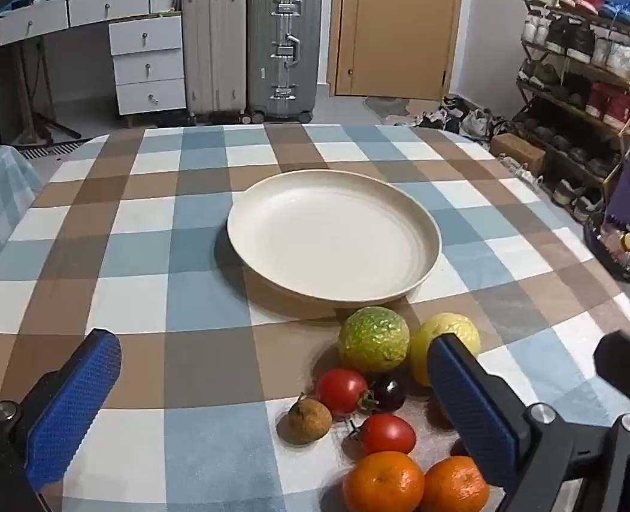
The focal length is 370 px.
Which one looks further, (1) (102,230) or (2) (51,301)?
(1) (102,230)

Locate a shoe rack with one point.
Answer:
(590,71)

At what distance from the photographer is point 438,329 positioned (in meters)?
0.226

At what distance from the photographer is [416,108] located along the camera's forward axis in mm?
2272

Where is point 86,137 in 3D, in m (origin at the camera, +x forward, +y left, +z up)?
(1.554, 1.163, 0.597)

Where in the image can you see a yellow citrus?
(454, 330)

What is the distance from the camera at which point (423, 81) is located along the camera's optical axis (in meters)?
2.367

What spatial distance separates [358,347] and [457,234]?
22.9 cm

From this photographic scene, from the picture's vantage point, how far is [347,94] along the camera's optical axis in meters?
2.308

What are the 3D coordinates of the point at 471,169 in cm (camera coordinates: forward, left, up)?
(52.5, -24.6, 12.9)

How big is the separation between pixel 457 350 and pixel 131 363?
21.8 cm

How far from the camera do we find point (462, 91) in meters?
2.360

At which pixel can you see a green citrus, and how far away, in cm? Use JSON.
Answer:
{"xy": [373, 339], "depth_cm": 21.9}

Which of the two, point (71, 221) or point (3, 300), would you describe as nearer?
point (3, 300)

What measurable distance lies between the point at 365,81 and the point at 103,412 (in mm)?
2485

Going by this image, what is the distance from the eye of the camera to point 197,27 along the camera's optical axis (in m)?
1.368

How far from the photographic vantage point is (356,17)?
195.4cm

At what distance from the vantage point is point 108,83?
69.28 inches

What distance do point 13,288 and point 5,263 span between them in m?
0.047

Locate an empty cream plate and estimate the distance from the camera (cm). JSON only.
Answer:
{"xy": [334, 238], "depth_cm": 35.7}

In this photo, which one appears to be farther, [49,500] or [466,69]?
[466,69]
